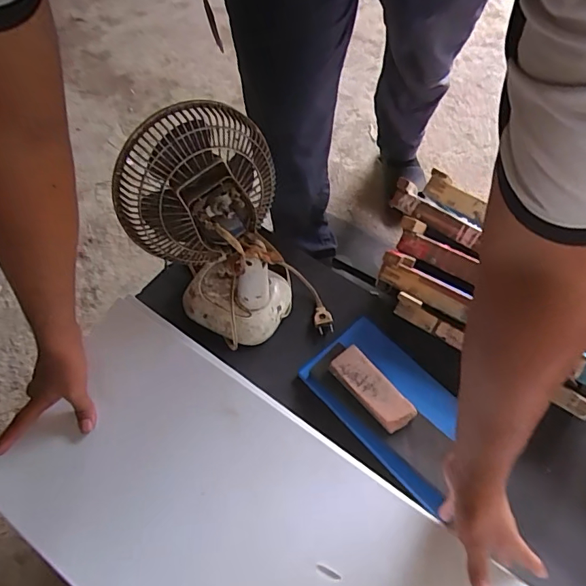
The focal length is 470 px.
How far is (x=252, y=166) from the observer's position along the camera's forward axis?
591 millimetres

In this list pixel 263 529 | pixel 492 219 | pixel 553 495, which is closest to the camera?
pixel 492 219

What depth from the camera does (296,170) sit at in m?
0.75

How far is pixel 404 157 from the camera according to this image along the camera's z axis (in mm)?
1176

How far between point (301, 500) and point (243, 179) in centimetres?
39.7

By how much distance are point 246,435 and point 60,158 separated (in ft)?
1.25

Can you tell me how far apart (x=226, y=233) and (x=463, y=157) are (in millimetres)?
992

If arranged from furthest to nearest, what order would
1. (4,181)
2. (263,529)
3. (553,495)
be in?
(553,495)
(263,529)
(4,181)

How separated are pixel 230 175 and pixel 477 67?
124.6cm

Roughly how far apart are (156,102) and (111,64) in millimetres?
185

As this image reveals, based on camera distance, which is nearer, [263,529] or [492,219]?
[492,219]

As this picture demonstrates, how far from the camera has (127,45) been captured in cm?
147.2

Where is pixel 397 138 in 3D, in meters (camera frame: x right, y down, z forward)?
(0.251, -0.372, 1.123)

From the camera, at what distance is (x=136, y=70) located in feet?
4.72

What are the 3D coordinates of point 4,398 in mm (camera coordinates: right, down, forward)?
(-620, 227, 1004)

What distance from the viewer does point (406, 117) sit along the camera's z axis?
1.03m

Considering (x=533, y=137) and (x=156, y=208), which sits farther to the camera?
(x=156, y=208)

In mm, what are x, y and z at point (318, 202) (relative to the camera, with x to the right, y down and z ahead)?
(48, -170, 884)

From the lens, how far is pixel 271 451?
586 mm

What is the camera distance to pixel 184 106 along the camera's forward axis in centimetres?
54.7

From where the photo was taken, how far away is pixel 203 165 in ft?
1.81

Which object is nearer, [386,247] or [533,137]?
[533,137]

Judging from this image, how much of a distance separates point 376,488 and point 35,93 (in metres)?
0.53
